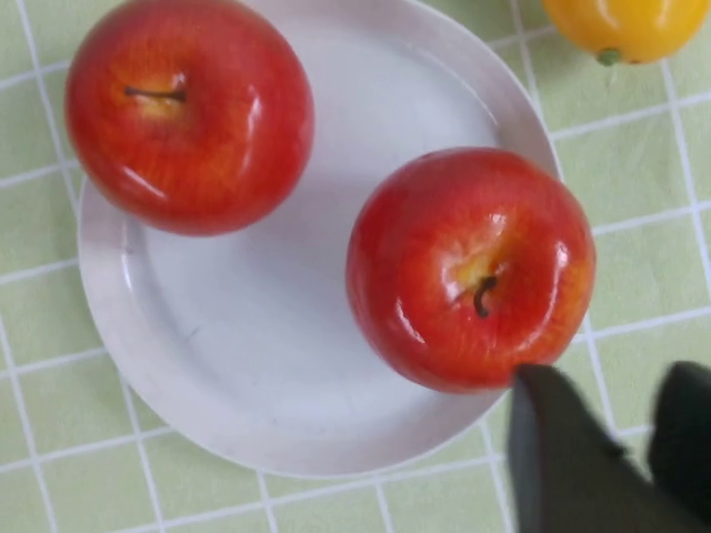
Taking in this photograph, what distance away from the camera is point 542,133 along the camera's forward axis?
9.65 inches

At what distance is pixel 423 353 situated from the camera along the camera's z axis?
0.648 feet

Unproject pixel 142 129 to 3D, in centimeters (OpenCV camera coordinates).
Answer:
(-6.3, -4.4, 20.4)

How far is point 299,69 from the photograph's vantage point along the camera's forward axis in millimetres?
225

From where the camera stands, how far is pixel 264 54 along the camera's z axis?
209 millimetres

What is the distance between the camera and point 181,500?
11.42 inches

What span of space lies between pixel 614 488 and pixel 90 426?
0.265m

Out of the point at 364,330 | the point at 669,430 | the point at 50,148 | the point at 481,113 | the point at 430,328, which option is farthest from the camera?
the point at 50,148

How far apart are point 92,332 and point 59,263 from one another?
0.033m

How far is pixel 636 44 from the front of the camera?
21.6 cm

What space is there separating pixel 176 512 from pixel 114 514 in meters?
0.028

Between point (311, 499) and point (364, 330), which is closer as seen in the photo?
point (364, 330)

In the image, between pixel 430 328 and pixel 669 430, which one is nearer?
pixel 669 430

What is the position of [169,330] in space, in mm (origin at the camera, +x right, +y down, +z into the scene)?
(-76, 23, 282)

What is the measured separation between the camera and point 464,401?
0.862 feet

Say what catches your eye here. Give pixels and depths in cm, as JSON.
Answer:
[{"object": "white plate", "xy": [279, 366], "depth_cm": 27.9}]

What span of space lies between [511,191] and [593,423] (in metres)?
0.115

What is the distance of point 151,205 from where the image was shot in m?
0.213
